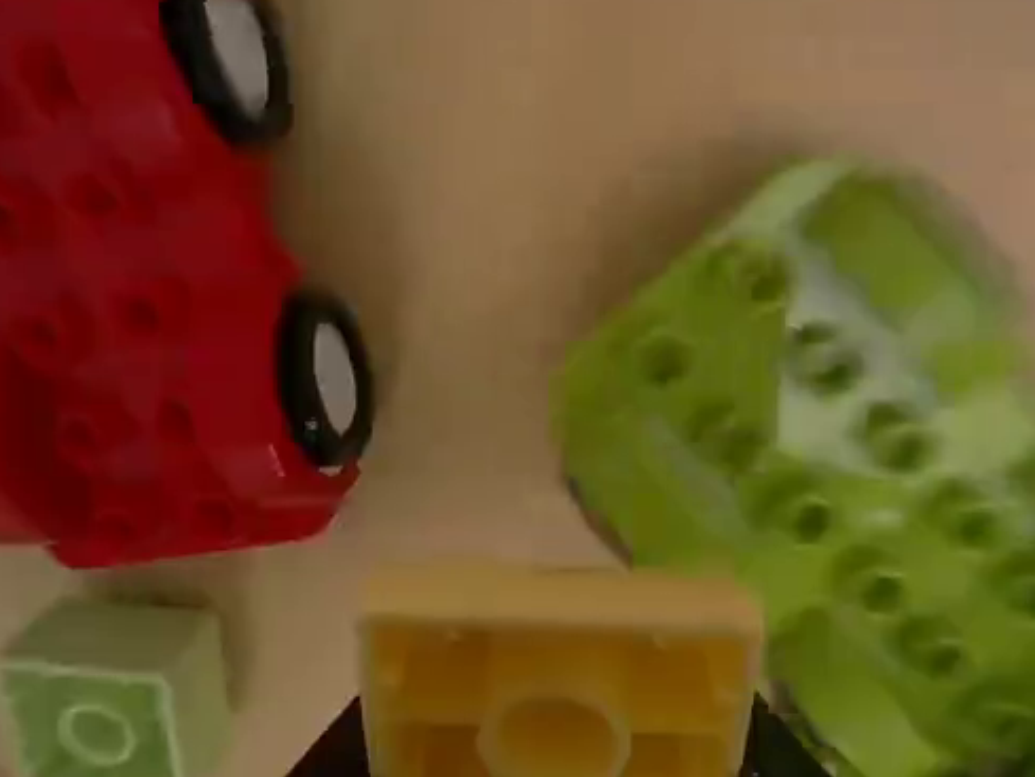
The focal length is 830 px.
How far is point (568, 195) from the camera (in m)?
0.12
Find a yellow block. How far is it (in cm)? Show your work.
Location: (557, 674)
Endpoints: (367, 738), (743, 738)
Size in pixels = 743 - 367 = 376 px
Actual size: about 3.3 cm
Depth = focal length * actual size / size in pixels = 830 * 3.3 / 376 = 7.3 cm
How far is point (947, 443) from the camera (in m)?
0.11
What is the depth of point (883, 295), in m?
0.10
